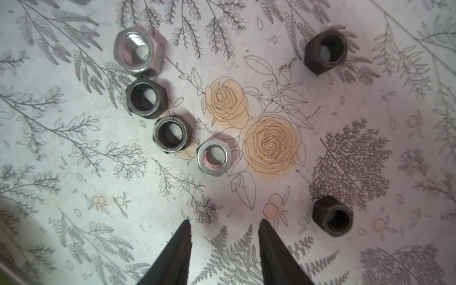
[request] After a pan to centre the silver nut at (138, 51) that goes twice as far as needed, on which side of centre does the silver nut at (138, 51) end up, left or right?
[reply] right
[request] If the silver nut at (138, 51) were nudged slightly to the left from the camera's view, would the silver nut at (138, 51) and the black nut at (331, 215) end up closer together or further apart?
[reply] further apart
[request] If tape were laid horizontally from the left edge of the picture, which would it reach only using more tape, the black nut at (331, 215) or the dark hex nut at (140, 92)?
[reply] the black nut
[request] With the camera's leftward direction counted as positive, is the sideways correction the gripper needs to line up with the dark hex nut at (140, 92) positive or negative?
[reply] positive
